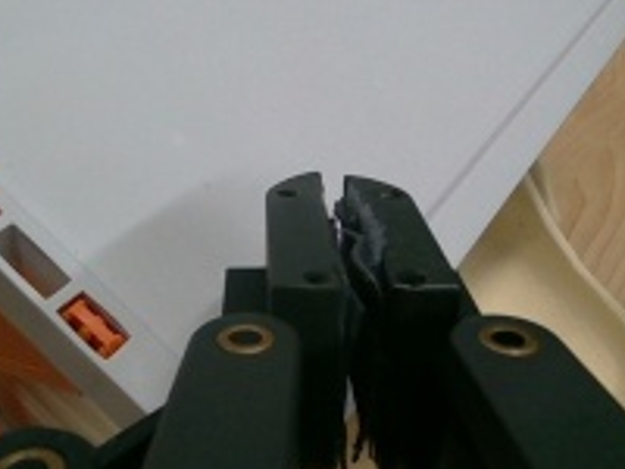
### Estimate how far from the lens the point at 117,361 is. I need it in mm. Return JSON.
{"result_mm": 92}

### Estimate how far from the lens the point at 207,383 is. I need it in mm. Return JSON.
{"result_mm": 65}

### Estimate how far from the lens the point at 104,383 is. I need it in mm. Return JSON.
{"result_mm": 92}

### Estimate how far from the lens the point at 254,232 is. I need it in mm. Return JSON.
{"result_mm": 113}

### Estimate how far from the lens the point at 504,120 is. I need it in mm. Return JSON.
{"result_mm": 152}

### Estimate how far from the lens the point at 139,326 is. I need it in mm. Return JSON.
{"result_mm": 95}

